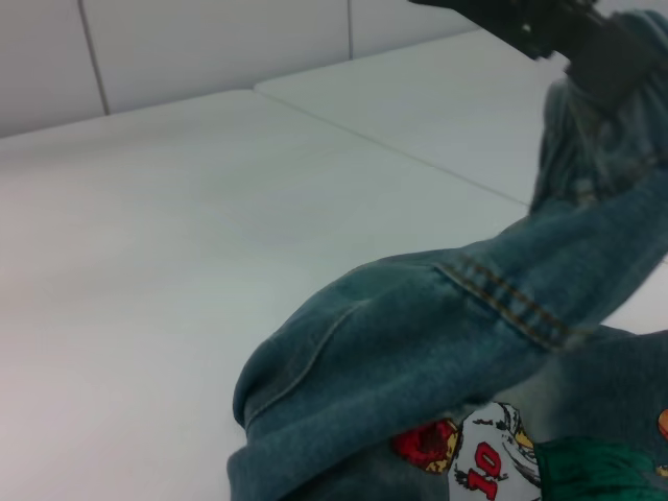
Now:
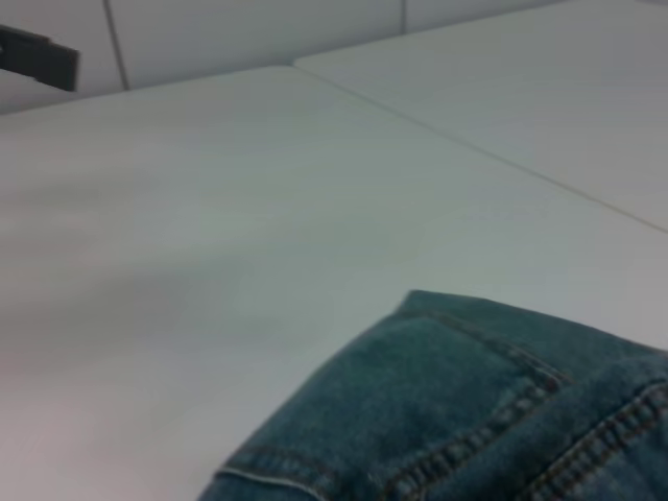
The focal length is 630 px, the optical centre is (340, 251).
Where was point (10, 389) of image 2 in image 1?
[43, 343]
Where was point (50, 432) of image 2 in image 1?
[78, 368]
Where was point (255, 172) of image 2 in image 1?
[223, 180]
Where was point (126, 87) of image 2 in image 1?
[107, 112]
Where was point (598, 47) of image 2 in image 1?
[516, 67]
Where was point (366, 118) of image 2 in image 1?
[317, 133]
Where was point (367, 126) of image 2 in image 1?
[317, 140]
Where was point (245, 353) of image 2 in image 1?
[221, 310]
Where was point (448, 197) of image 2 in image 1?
[380, 194]
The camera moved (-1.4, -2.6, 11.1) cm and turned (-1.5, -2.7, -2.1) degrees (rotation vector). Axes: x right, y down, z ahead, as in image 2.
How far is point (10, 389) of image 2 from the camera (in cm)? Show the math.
Same point in image 1: (43, 343)
Lens distortion: small
Without the rotation = (43, 343) rotated by (1.5, 2.7, 2.1) degrees = (77, 314)
Shift in y = 314 - 389 = -75 px
Pixels from centre = 314 - 251 = 63 px
Depth = (focal length × move down - pixels from centre × move ahead) / shift = (630 × (-2.6) - 63 × 11.1) / (-75) = (-1638 - 699.3) / (-75) = -2337.3 / (-75) = 31.2 cm
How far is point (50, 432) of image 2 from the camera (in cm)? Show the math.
Same point in image 1: (78, 368)
Lens distortion: small
Without the rotation = (78, 368) rotated by (1.5, 2.7, 2.1) degrees = (110, 340)
Shift in y = 340 - 432 = -92 px
Pixels from centre = 340 - 251 = 89 px
Depth = (focal length × move down - pixels from centre × move ahead) / shift = (630 × (-2.6) - 89 × 11.1) / (-92) = (-1638 - 987.9) / (-92) = -2625.9 / (-92) = 28.5 cm
